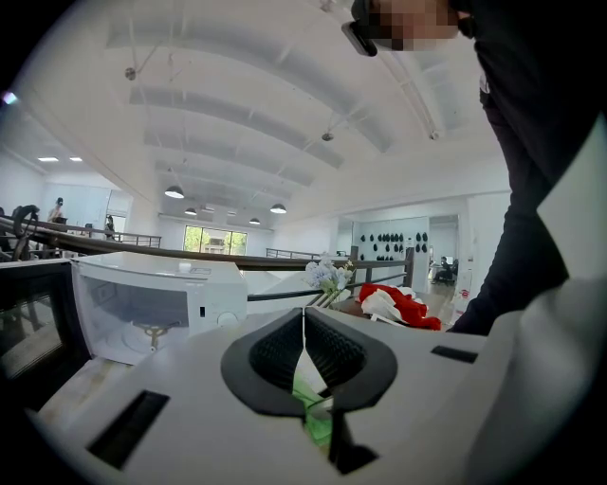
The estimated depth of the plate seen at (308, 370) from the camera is 30.7 centimeters.
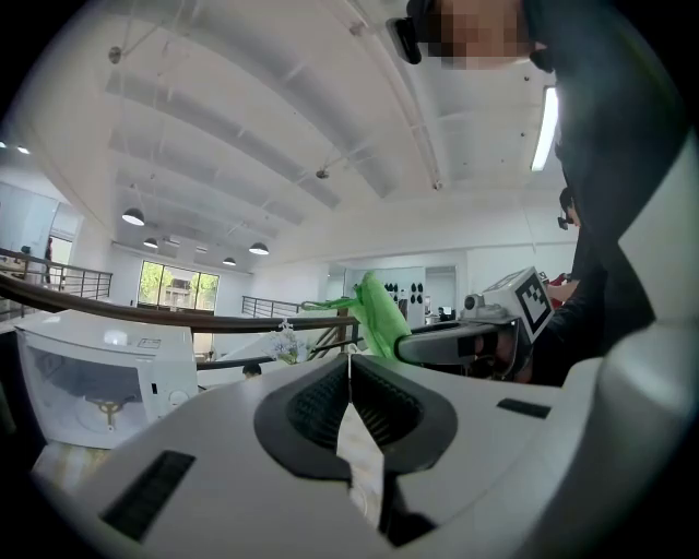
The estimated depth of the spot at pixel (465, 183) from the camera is 241.4 centimeters.
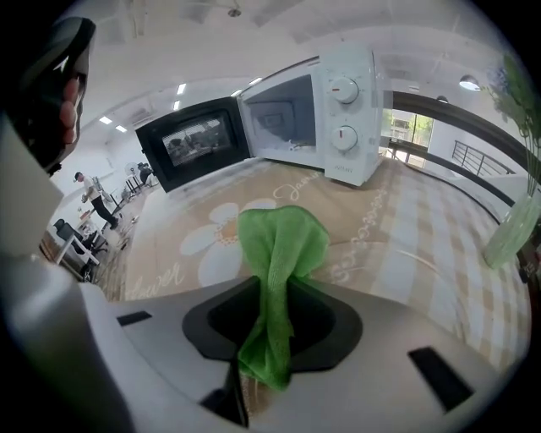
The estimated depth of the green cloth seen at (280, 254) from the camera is 10.3 centimeters.
